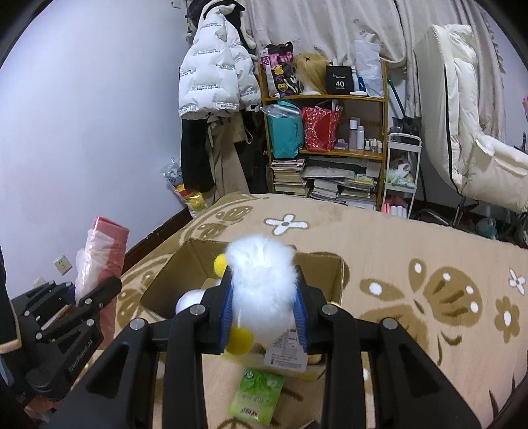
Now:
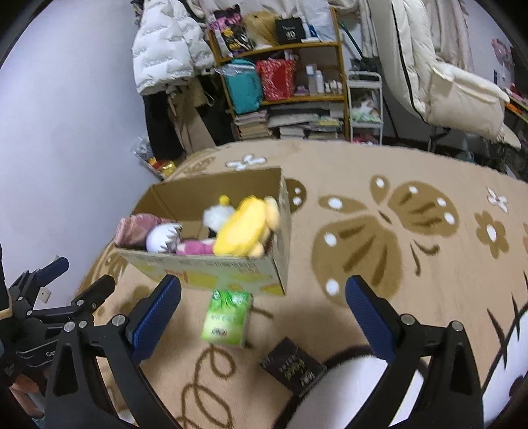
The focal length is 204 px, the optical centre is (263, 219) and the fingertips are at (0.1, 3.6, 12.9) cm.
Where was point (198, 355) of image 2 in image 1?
[219, 423]
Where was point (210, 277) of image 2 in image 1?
[246, 360]
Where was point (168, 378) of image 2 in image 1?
out of view
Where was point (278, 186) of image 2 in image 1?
[339, 284]
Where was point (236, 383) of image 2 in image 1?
out of view
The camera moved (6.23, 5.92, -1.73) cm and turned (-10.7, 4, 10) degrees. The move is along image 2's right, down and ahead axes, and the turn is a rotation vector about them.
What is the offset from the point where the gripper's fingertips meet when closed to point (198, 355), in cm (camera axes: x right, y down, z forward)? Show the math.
In image 1: (219, 423)
Lens distortion: too large to triangulate
Depth ~ 22.3 cm
Right of the camera ~ -8.9 cm
Down from the camera ~ 18.7 cm
From the fingertips = (right, down, depth) - fingertips = (-8.9, 18.7, 22.3) - (0.1, 3.6, 12.9) = (-9.0, 15.1, 9.4) cm
If I closed now, would that point be between the fingertips? no
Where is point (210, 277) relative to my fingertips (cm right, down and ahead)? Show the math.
In image 1: (246, 360)
Lens distortion: too large to triangulate
Depth ~ 25.0 cm
Right of the camera ~ -6.8 cm
Down from the camera ~ 7.6 cm
From the fingertips = (right, down, depth) - fingertips = (-6.8, 7.6, 25.0) - (0.1, 3.6, 12.9) = (-6.9, 4.0, 12.1) cm
If I closed now, would that point be between the fingertips? no
